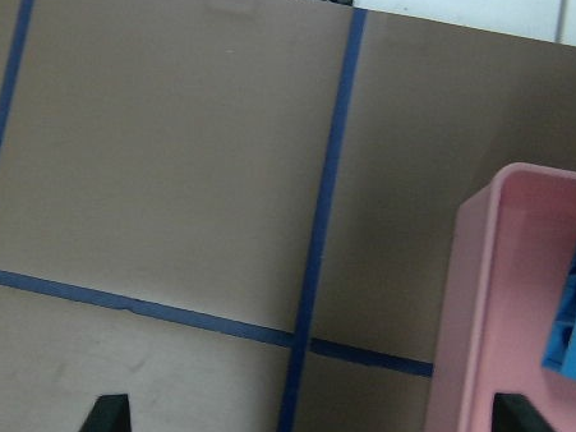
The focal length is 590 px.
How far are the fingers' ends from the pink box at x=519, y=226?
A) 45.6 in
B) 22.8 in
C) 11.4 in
C

